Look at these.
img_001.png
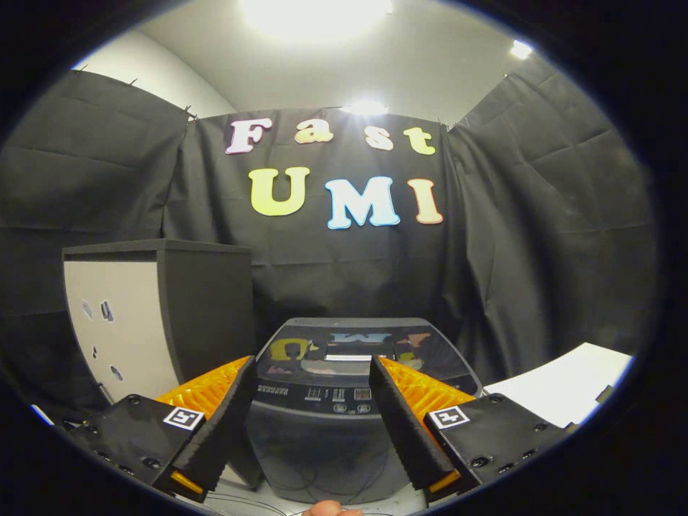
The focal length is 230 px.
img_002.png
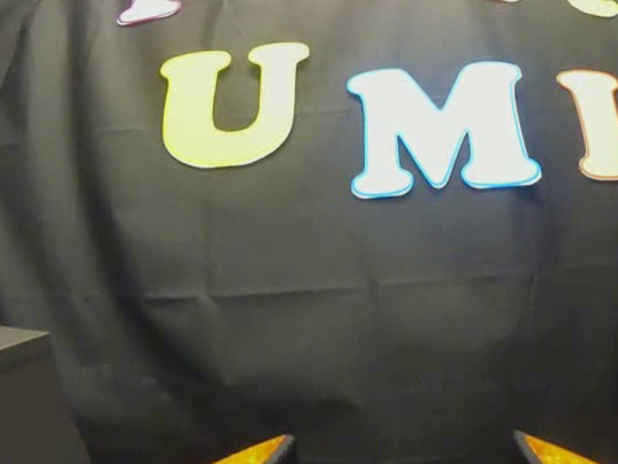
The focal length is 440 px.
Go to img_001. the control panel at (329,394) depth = 26 centimeters
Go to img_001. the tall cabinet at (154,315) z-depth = 22 centimeters
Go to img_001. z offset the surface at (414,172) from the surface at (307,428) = 100 centimeters
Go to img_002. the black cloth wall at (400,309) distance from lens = 73 centimeters
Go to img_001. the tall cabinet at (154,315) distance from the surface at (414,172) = 133 centimeters
